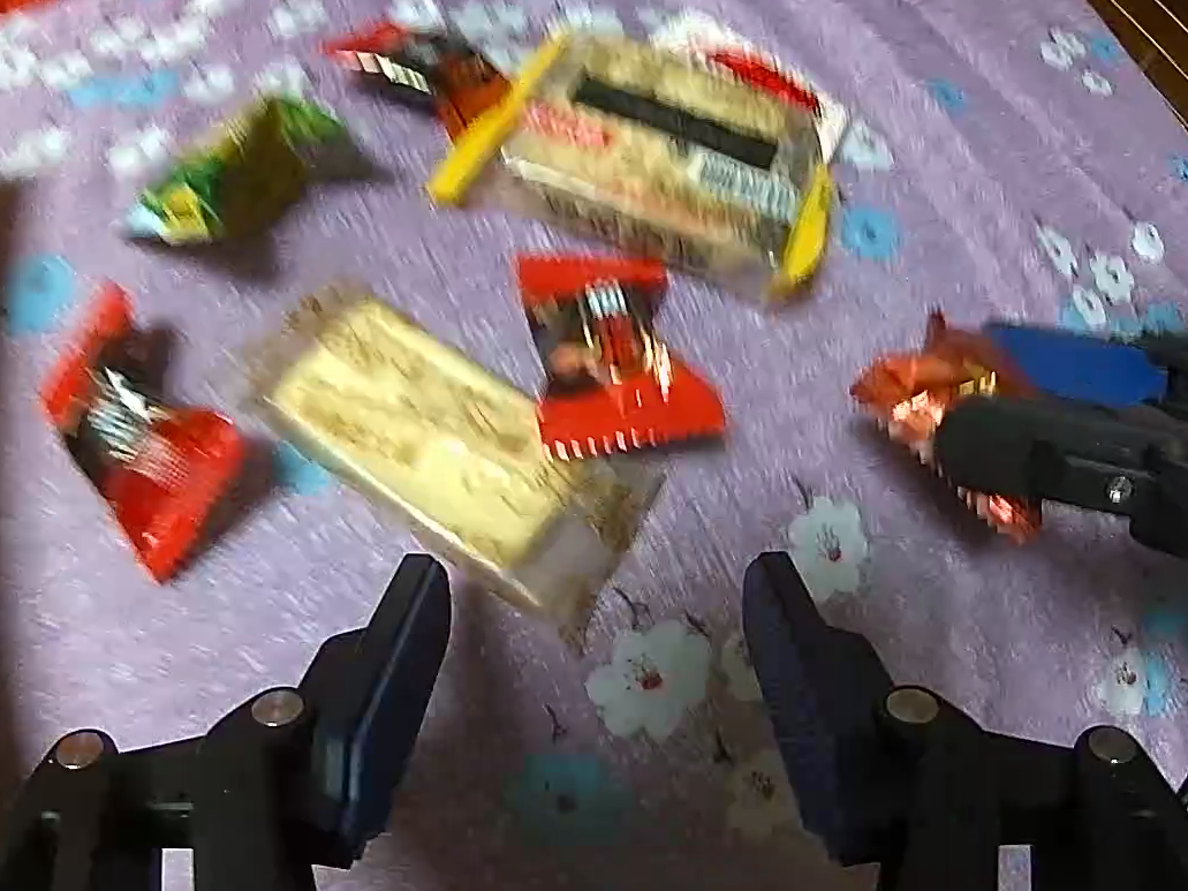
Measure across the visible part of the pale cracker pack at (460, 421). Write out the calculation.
True size ≈ 3.4 cm
Opposite edges: (404, 514), (491, 372)
Apparent size = √((491 − 404)² + (514 − 372)²) = 167 px
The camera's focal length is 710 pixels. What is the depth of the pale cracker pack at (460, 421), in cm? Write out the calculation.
Distance from the camera = focal length × true size ÷ apparent size = 710 × 3.4 ÷ 167 = 14.5 cm
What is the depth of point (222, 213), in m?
0.14
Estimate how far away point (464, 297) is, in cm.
16.7
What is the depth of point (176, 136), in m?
0.18
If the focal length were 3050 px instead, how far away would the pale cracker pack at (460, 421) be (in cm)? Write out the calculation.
Distance from the camera = focal length × true size ÷ apparent size = 3050 × 3.4 ÷ 167 = 62.1 cm
